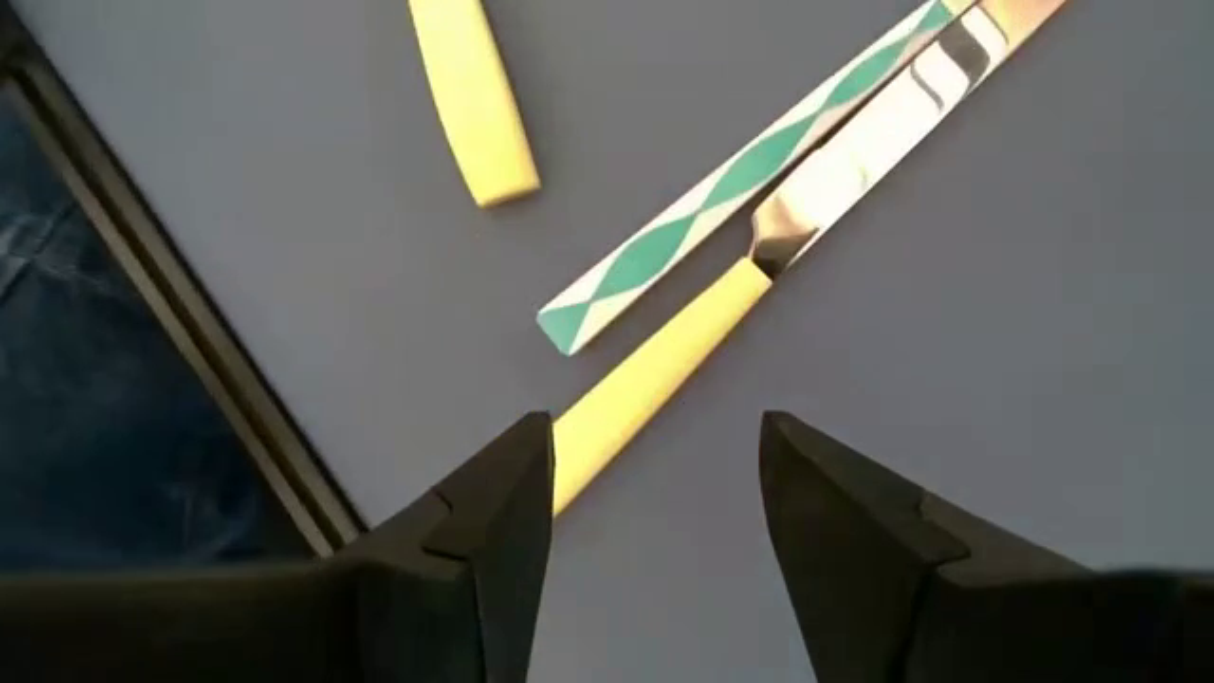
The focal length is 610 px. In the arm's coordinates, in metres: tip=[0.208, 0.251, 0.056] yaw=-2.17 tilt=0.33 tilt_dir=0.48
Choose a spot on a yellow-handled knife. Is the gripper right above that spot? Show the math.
Yellow-handled knife: pixel (653, 370)
Going straight down, the gripper lands at: (705, 372)
Error right in the picture ≈ -0.013 m
Error up in the picture ≈ 0.001 m
Picture right, in the arm's axes = (cos(yaw), sin(yaw)) = (cos(-2.17), sin(-2.17)) = (-0.564, -0.826)
Picture up, in the arm's axes = (-sin(yaw), cos(yaw)) = (0.826, -0.564)
Move = error right * picture right + error up * picture up = -0.013 * (-0.564, -0.826) + 0.001 * (0.826, -0.564) = (0.008, 0.010) m
Target = tip + move = (0.208, 0.251) + (0.008, 0.010) = (0.216, 0.261) m
Distance to move = sqrt(0.008^2 + 0.010^2) = 0.013 m
Lined up (within 0.02 m)? 0.013 < 0.02, so yes
